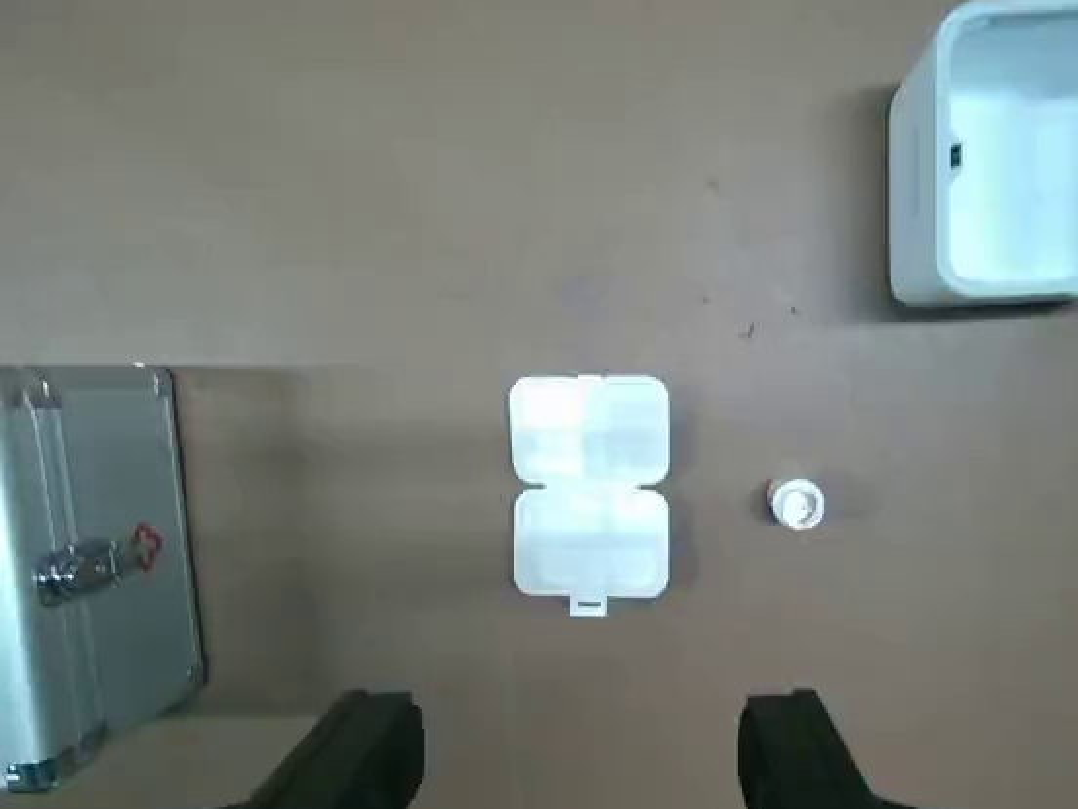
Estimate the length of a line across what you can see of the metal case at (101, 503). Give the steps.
Real size ~ 23.8 cm
Endpoints: (101, 370), (101, 743)
Size in pixels = 743 - 370 = 373 px
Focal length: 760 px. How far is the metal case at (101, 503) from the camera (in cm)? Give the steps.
Distance = focal length * real size / size in pixels = 760 * 23.8 / 373 = 48.5 cm
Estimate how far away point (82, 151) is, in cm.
53.5
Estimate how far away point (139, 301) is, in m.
0.55
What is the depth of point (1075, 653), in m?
0.54
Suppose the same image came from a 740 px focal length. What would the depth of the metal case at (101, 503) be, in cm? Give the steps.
Distance = focal length * real size / size in pixels = 740 * 23.8 / 373 = 47.2 cm
